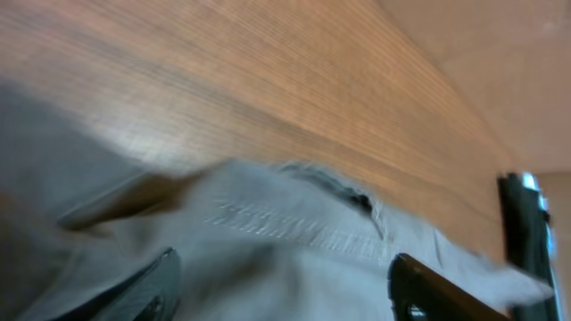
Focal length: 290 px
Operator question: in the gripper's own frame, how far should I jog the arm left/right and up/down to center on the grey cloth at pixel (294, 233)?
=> 0.006 m right, 0.040 m down
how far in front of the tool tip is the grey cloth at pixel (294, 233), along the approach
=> 0.063 m
